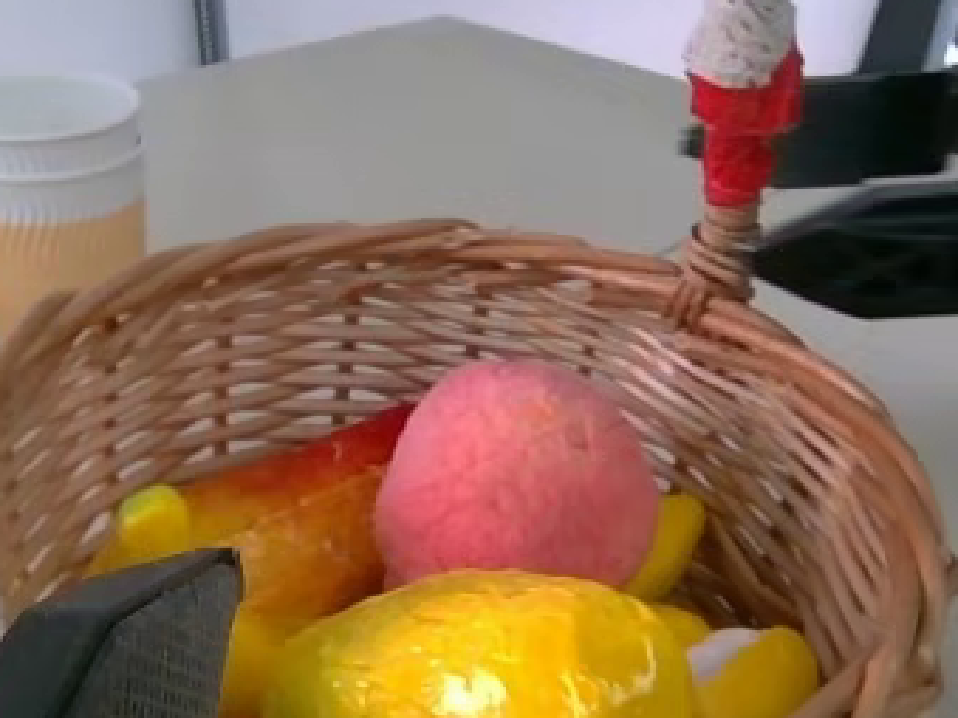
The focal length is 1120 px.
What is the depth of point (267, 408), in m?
0.29
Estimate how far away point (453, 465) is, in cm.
22.5
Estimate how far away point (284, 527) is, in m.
0.26
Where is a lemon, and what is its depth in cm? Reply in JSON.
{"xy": [464, 682], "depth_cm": 16.6}
